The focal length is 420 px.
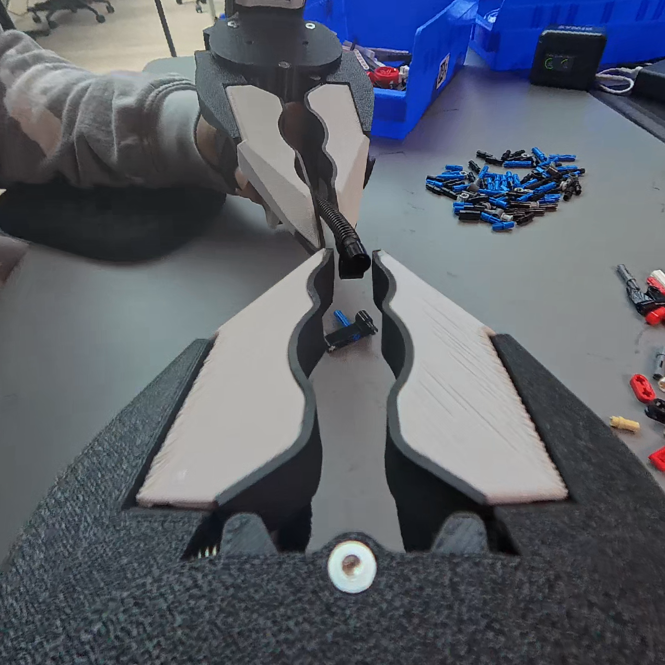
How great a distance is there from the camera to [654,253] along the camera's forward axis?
0.928 ft

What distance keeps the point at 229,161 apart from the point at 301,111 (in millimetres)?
51

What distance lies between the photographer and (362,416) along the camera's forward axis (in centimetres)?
22.1

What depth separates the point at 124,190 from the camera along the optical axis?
1.144 ft

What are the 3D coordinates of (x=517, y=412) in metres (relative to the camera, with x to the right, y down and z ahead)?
(0.034, 0.014, 0.077)

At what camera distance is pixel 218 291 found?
0.950ft

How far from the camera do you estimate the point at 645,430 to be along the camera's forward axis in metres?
0.203

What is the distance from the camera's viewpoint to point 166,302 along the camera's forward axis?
0.940ft

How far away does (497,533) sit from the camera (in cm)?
6.3

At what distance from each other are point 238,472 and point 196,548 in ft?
0.038

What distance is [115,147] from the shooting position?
30.6cm

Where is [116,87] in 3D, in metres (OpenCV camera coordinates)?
(-0.157, -0.181, 0.301)

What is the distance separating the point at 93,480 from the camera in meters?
0.070

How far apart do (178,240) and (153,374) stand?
0.125 metres

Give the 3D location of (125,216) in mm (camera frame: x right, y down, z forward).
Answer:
(-159, -93, 328)

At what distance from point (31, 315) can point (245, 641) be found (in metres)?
0.306

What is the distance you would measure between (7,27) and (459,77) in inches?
159.09
